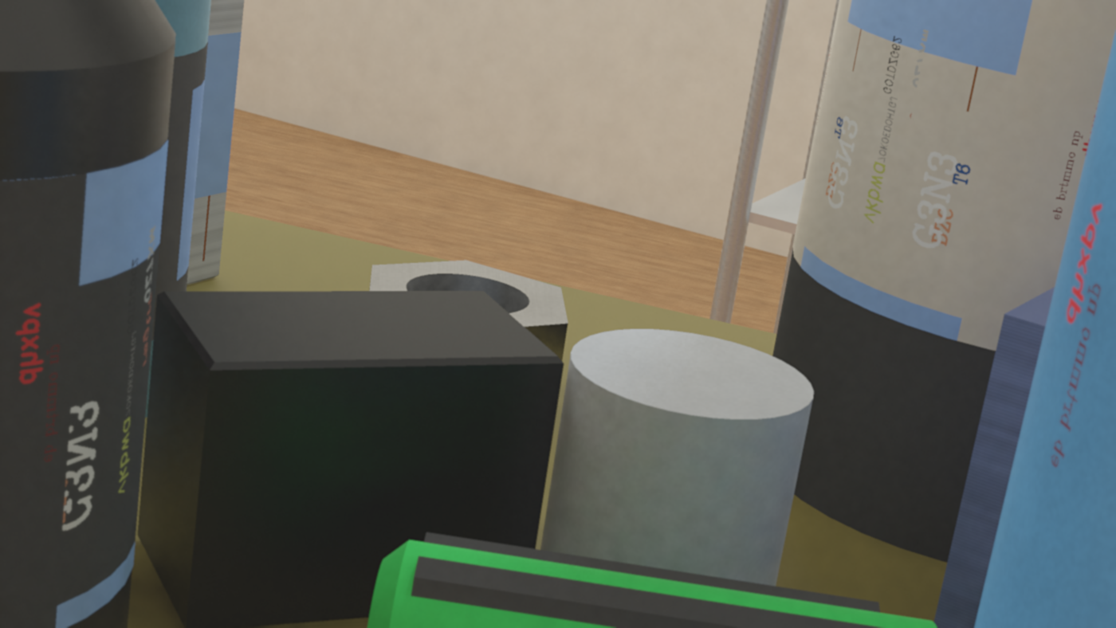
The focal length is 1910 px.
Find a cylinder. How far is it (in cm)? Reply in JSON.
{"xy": [677, 454], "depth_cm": 27.2}
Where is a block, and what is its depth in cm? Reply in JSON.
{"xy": [333, 443], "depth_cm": 27.4}
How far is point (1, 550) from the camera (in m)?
0.230
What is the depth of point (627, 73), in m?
3.887
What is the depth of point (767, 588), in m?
0.258
